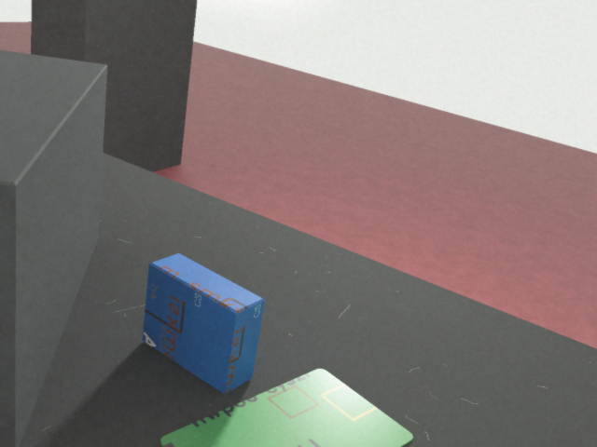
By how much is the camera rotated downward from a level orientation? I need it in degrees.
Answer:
23
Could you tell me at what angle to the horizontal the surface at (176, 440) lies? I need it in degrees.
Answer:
0
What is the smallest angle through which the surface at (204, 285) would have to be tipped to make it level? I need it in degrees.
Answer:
0
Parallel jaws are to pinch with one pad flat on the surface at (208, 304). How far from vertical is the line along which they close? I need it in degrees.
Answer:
89
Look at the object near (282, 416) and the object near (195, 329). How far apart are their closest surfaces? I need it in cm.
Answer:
0.7
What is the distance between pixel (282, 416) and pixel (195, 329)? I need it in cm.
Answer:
5.0
